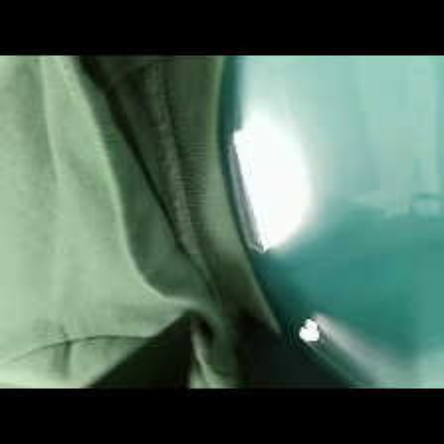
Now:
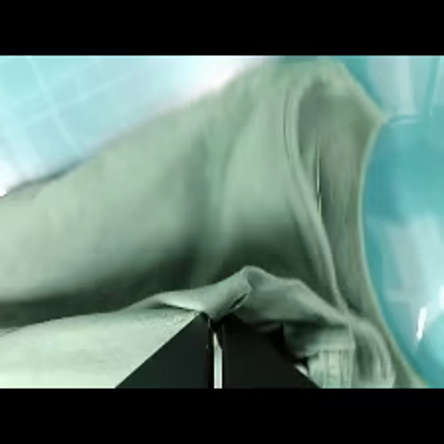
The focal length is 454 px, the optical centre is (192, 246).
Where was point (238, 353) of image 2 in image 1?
on the gripper
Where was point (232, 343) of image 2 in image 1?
on the gripper
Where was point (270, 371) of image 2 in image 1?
on the gripper
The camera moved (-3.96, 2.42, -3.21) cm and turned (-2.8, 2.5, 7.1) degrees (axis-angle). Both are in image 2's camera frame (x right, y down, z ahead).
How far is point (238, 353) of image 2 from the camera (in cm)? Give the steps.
In image 1: it moves with the camera, so can't triangulate
Depth by eye ≈ 14.7 cm
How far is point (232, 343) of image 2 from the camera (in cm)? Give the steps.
In image 1: it moves with the camera, so can't triangulate
Depth by eye ≈ 15.4 cm
